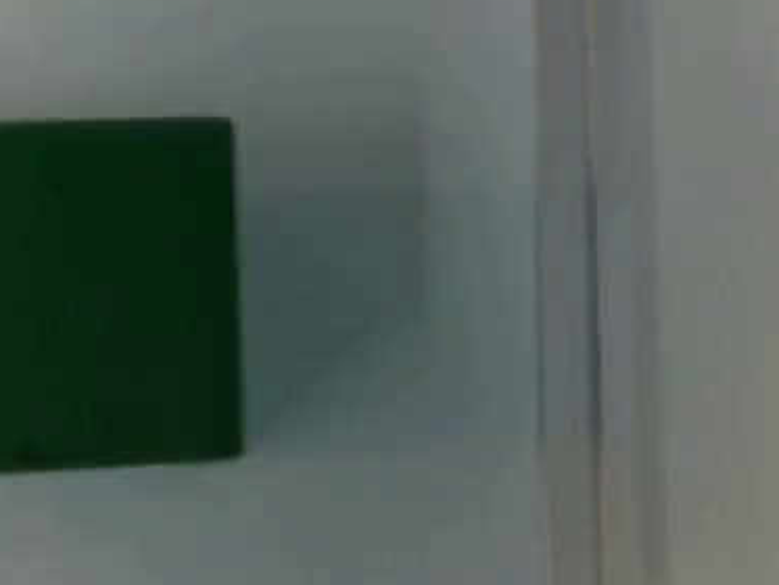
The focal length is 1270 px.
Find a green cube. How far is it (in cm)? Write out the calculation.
Location: (61, 274)
Endpoints: (56, 124), (62, 466)
Apparent span = √((62 − 56)² + (466 − 124)²) = 342 px
Physical span ≈ 5.1 cm
Distance = focal length × physical span ÷ apparent span = 1270 × 5.1 ÷ 342 = 18.9 cm
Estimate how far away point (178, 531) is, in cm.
23.0
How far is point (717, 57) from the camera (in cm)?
24.9
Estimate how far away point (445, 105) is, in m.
0.243
